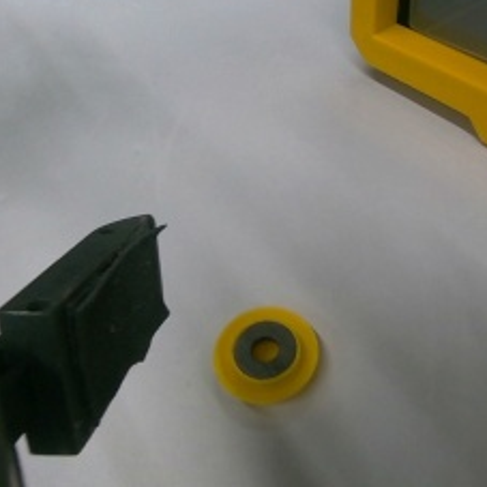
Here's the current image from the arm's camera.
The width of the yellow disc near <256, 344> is 3cm.
